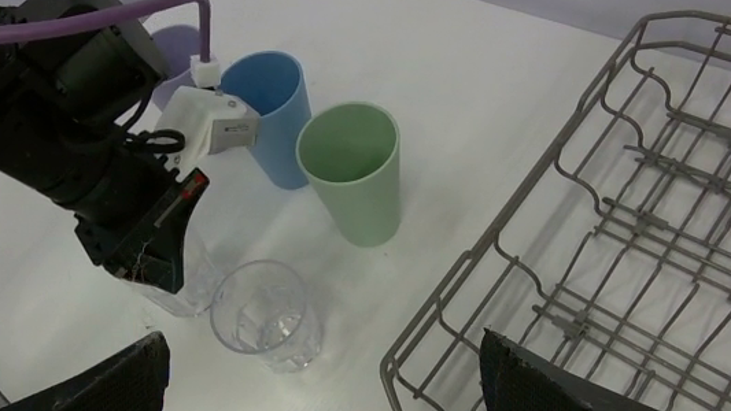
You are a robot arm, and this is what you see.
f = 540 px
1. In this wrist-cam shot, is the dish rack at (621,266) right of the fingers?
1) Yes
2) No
1) Yes
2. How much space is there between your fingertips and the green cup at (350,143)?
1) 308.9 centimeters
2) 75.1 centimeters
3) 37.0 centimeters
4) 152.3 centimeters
3) 37.0 centimeters
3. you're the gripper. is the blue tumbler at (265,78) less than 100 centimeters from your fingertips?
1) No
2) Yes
2) Yes
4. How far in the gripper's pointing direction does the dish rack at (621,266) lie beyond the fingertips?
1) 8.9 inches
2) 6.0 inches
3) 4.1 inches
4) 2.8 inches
1) 8.9 inches
